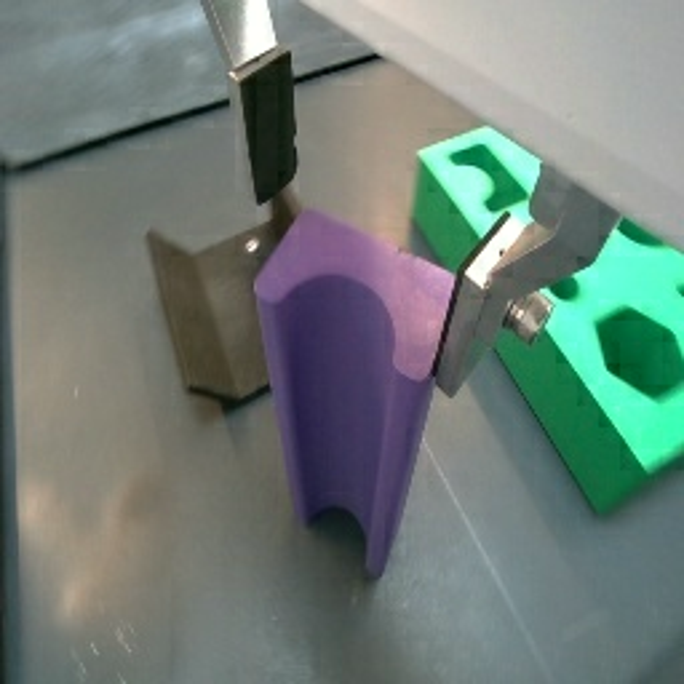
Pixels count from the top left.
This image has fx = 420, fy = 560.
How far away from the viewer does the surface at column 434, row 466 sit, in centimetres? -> 26.5
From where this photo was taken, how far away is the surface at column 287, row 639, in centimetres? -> 22.0
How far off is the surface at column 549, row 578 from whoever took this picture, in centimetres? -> 23.3
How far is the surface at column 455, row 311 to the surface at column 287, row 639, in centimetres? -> 17.1
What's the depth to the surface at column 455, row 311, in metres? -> 0.119
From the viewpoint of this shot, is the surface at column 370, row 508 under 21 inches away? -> yep
